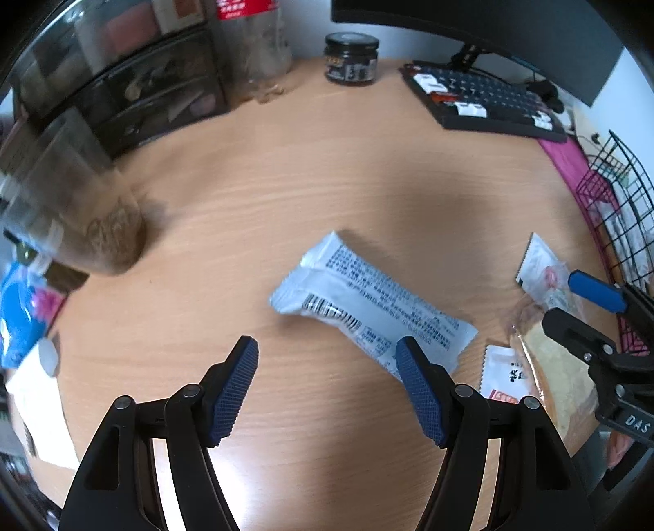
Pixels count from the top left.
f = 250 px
> Quick one: depth of the spot at pixel (331, 486)?
11.4 cm.
> Estimate the camera's range to the white snack packet at pixel (368, 311).
12.6 cm.
> From this vantage point, how far off is the spot at pixel (363, 298)?
12.8 cm.
> whether the spot at pixel (236, 359) is farther from the viewer than the spot at pixel (431, 188)
(yes/no)
No.
